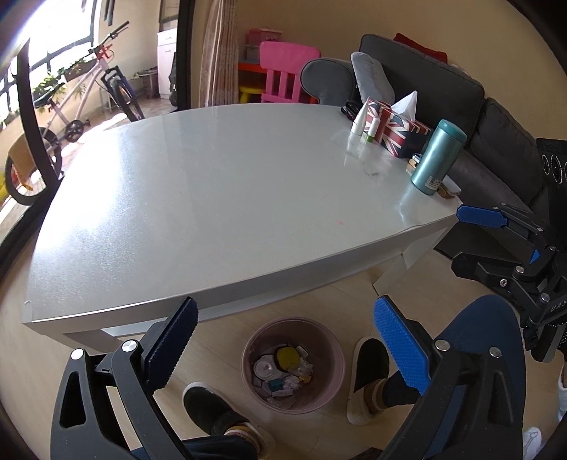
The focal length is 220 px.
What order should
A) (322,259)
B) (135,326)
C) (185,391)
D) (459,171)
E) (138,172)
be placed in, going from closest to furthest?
1. (322,259)
2. (138,172)
3. (135,326)
4. (185,391)
5. (459,171)

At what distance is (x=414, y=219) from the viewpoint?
0.324m

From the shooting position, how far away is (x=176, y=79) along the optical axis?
1070mm

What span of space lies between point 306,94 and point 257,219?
1178 millimetres

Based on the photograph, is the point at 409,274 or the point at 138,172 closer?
the point at 138,172

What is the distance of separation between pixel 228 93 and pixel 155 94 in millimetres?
1354

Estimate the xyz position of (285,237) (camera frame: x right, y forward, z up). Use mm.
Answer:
(-2, 261, 3)

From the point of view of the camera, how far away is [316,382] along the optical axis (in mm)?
486

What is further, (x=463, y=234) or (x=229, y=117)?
(x=463, y=234)

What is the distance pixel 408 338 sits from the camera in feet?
0.240

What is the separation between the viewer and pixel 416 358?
0.212 ft

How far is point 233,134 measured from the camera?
41.0 centimetres

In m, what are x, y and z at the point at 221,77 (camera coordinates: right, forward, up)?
(-0.425, 1.083, 1.061)

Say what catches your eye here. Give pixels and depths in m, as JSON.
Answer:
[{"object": "bin", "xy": [248, 349], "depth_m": 0.384}, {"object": "teal block", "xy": [275, 385], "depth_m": 0.499}]

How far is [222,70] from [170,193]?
1.304 meters

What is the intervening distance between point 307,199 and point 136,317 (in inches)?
10.72

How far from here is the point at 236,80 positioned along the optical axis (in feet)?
3.799

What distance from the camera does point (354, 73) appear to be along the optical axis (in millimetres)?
614
